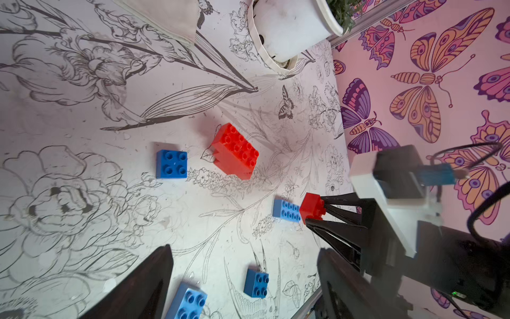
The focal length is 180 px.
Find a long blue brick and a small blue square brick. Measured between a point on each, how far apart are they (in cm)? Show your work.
Long blue brick: at (285, 210), depth ~ 34.7 cm
Small blue square brick: at (171, 164), depth ~ 21.3 cm
Difference across the image ~ 18.8 cm
Depth difference = 34.7 - 21.3 = 13.4 cm
Total distance = sqrt(difference across the image**2 + depth difference**2) = sqrt(18.8**2 + 13.4**2) = 23.1 cm
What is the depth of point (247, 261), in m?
0.29
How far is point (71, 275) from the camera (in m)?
0.16
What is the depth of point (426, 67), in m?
0.55
